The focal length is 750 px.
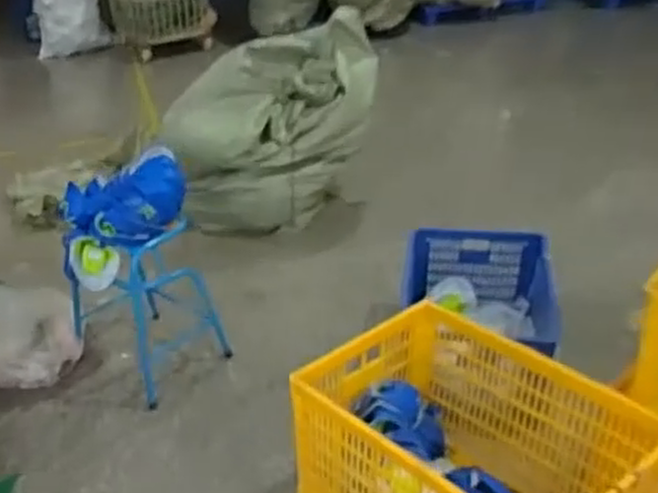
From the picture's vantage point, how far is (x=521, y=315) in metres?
2.590

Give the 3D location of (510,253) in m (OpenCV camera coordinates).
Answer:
(0.579, 0.034, 2.557)

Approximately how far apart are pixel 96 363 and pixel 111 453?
48.3 cm

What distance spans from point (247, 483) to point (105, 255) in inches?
31.06

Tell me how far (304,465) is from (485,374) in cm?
50.9

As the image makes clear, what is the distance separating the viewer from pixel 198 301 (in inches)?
97.92

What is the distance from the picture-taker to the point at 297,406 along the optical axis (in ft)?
5.702

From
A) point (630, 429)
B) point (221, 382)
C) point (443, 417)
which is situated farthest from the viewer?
point (221, 382)

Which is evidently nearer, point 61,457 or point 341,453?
point 341,453

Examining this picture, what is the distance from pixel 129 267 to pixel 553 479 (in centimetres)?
126.5

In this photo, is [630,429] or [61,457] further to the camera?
[61,457]

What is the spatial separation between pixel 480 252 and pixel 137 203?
1154mm

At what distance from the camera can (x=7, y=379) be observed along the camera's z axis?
2.304m

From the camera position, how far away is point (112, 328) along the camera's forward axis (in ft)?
8.708

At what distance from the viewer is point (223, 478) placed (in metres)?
2.005

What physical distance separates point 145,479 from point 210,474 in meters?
0.184

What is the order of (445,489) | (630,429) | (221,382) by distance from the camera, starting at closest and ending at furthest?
(445,489), (630,429), (221,382)

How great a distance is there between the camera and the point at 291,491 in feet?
6.322

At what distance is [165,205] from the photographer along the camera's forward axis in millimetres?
2183

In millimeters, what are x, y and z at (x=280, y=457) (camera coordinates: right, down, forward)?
(-135, 594, 2066)

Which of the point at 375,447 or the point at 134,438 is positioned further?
the point at 134,438

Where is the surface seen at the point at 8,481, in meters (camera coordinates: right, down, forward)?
(-0.900, 0.659, 1.962)

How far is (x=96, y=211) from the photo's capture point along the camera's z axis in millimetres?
2148
